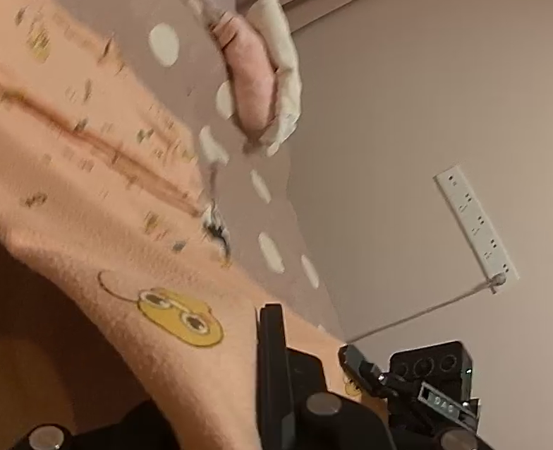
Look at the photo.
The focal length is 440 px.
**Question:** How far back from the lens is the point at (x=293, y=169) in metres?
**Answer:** 1.49 m.

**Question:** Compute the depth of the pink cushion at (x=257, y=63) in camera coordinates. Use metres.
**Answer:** 0.75 m.

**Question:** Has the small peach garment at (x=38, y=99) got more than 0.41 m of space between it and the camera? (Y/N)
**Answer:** N.

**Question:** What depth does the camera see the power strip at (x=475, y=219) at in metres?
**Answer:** 1.21 m.

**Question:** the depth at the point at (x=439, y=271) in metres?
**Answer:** 1.20 m.

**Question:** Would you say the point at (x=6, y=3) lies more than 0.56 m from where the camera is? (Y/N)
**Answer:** N.

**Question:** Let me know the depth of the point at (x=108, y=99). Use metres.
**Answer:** 0.39 m.

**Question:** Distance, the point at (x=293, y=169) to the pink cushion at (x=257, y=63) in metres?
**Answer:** 0.76 m.

